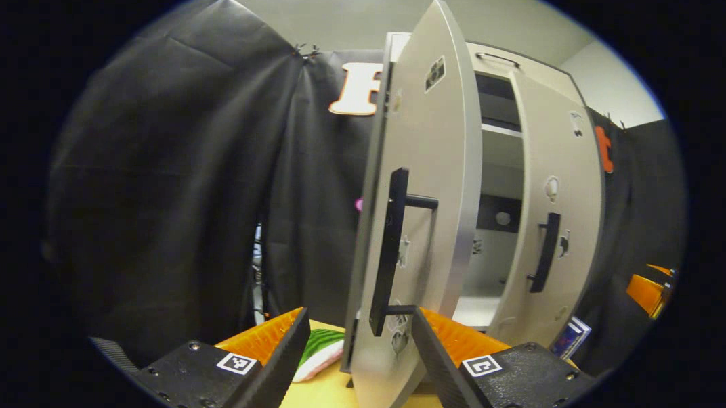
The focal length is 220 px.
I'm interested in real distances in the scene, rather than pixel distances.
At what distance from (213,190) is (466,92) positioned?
542 mm

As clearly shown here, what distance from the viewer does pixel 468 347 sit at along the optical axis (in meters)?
0.074

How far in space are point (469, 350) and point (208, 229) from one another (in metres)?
0.562

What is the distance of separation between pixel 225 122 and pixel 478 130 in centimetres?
56.4

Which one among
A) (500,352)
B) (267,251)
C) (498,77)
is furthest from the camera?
(267,251)

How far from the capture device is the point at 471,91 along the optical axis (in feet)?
0.432

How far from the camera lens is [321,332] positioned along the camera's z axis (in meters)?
0.565

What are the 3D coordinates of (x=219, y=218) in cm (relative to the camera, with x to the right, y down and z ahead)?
(-36.9, 3.7, 47.0)

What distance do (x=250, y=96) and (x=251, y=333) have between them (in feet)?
2.209

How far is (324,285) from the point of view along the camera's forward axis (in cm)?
71.5

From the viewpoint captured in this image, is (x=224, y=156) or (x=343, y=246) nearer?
(x=224, y=156)

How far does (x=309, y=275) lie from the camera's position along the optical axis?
0.726 metres

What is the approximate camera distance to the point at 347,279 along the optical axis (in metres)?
0.703

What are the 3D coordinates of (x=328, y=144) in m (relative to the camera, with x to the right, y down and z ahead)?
(-0.123, -0.240, 0.733)

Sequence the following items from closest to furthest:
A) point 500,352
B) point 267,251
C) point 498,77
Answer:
point 500,352, point 498,77, point 267,251

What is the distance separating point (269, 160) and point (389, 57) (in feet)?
1.663

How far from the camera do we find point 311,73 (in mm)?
773

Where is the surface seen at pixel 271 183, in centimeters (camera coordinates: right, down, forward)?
(-31.2, -8.2, 69.4)

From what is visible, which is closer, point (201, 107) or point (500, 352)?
point (500, 352)

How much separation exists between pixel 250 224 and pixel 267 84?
1.738ft

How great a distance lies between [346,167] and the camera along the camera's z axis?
0.719 m

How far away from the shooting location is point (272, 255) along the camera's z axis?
2.258 feet

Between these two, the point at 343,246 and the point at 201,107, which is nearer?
the point at 201,107
